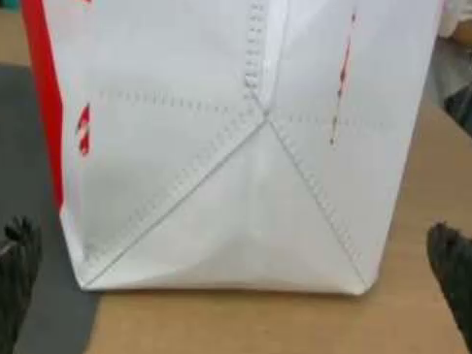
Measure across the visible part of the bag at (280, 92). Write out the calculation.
Real span ~ 23.2 cm
Endpoints: (39, 92), (421, 92)
Span in the image = 421 - 39 = 382 px
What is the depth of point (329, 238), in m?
0.30
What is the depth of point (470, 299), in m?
0.11
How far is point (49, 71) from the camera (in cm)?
28.0
